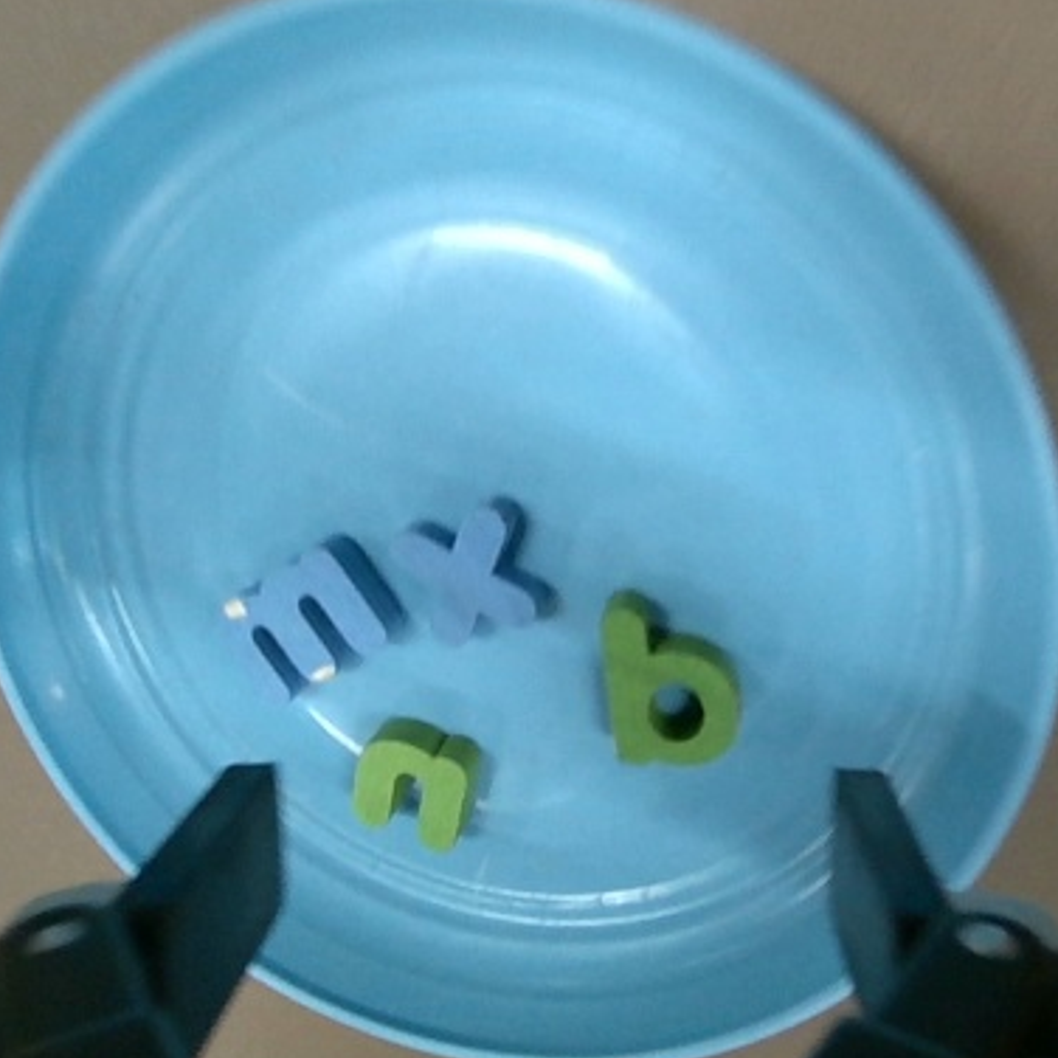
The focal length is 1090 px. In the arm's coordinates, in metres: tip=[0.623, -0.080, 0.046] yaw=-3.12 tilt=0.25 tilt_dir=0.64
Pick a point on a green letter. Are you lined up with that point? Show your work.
Green letter: at (673, 687)
Spot straight below the gripper: (609, 718)
Gap right in the image: about 0.011 m
Gap up in the image: about 0.004 m
Image right, in the arm's axes = (cos(yaw), sin(yaw)) = (cos(-3.12), sin(-3.12)) = (-1.000, -0.022)
Image up, in the arm's axes = (-sin(yaw), cos(yaw)) = (0.022, -1.000)
Move = gap right * image right + gap up * image up = 0.011 * (-1.000, -0.022) + 0.004 * (0.022, -1.000) = (-0.011, -0.004) m
Target = tip + move = (0.623, -0.080) + (-0.011, -0.004) = (0.612, -0.084) m
Length of the move = sqrt((-0.011)^2 + (-0.004)^2) = 0.012 m
Lined up (within 0.02 m)? 0.012 < 0.02, so yes
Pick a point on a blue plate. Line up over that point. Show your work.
Blue plate: at (423, 243)
Spot straight below the gripper: (609, 718)
Gap right in the image: about -0.032 m
Gap up in the image: about 0.087 m
Image right, in the arm's axes = (cos(yaw), sin(yaw)) = (cos(-3.12), sin(-3.12)) = (-1.000, -0.022)
Image up, in the arm's axes = (-sin(yaw), cos(yaw)) = (0.022, -1.000)
Move = gap right * image right + gap up * image up = -0.032 * (-1.000, -0.022) + 0.087 * (0.022, -1.000) = (0.034, -0.086) m
Target = tip + move = (0.623, -0.080) + (0.034, -0.086) = (0.657, -0.166) m
Length of the move = sqrt(0.034^2 + (-0.086)^2) = 0.092 m
Lined up before the move (within 0.02 m)? 0.092 >= 0.02, so no
